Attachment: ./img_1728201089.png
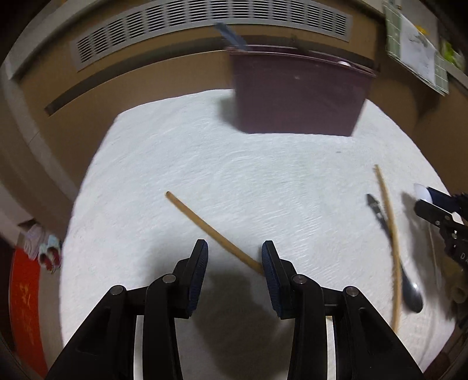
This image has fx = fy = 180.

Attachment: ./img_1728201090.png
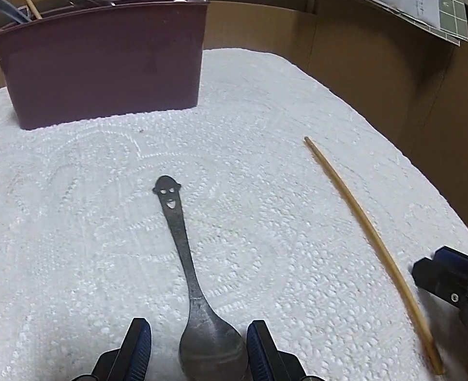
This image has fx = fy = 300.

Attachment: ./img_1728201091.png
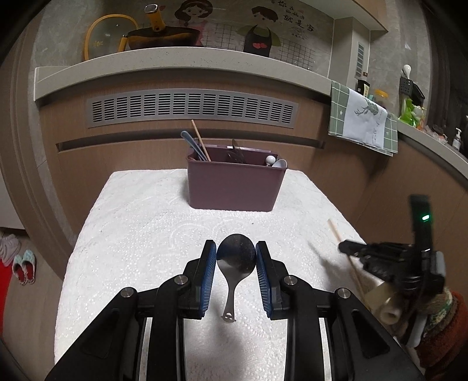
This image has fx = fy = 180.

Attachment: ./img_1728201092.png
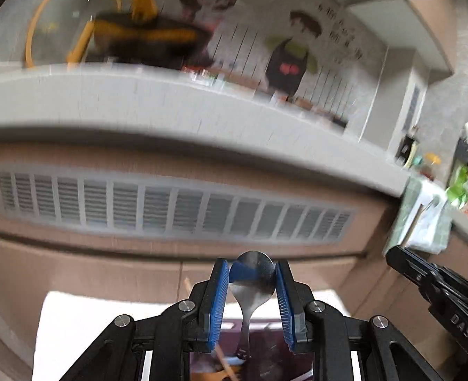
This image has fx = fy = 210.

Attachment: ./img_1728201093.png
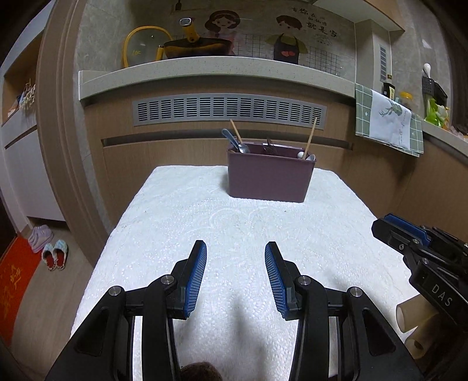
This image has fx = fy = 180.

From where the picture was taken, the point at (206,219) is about 336mm away.
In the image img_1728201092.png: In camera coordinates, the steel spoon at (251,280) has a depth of 112mm.
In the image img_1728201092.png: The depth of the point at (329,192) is 306mm.
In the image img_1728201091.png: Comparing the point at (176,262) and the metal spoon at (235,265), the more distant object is the point at (176,262).
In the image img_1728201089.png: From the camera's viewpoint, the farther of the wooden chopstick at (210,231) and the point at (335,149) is the point at (335,149).
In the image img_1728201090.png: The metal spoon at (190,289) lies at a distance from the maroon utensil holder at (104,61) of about 201mm.
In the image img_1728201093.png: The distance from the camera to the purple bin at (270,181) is 376mm.
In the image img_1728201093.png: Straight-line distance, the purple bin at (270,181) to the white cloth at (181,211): 194mm.
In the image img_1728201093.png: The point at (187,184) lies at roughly 444mm from the camera.
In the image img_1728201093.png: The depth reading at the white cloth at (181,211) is 352mm.
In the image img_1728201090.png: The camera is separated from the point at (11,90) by 204mm.
